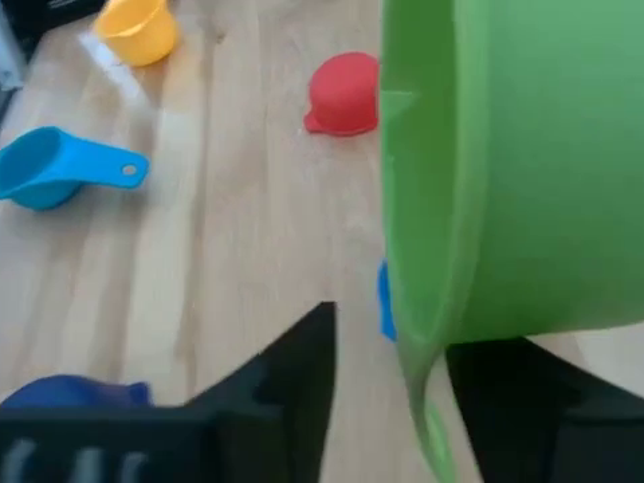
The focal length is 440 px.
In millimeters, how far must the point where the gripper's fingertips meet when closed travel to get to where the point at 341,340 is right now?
118

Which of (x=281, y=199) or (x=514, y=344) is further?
(x=281, y=199)

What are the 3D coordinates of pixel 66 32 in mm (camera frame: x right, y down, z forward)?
(-301, -246, 529)

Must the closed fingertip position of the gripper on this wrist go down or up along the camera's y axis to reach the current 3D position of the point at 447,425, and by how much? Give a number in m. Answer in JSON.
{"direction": "down", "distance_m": 0.061}

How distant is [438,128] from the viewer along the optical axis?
0.124 m

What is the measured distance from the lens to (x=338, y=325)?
8.94 inches

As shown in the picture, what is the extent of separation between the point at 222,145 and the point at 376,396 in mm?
220

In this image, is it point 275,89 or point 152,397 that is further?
point 275,89

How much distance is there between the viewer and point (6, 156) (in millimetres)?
349

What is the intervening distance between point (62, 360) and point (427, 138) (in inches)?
10.14

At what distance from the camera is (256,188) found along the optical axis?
0.298 metres

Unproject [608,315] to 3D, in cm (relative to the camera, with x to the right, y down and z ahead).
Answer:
(5.1, 1.3, 7.4)

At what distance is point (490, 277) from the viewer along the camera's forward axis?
65 mm

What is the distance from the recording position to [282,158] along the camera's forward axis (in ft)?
1.004

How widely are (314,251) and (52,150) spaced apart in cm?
23.2

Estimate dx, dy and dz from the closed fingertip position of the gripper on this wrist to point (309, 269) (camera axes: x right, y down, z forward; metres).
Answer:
(-0.024, -0.004, 0.143)

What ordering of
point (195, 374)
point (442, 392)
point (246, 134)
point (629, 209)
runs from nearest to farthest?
point (629, 209) < point (442, 392) < point (195, 374) < point (246, 134)

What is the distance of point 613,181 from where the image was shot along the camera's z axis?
0.058m

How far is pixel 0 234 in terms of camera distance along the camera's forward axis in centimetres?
35.6

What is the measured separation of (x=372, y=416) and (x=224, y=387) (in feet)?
0.491

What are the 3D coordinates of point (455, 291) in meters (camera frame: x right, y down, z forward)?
(0.021, 0.008, 0.067)

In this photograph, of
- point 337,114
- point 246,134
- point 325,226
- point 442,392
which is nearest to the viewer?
point 442,392

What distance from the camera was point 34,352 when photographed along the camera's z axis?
280 millimetres

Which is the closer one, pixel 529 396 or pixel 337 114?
pixel 529 396

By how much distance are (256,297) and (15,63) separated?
44.5 cm

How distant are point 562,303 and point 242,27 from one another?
16.75 inches

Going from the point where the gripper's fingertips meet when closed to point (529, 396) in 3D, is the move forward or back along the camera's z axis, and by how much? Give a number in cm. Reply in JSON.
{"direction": "back", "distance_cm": 4.5}
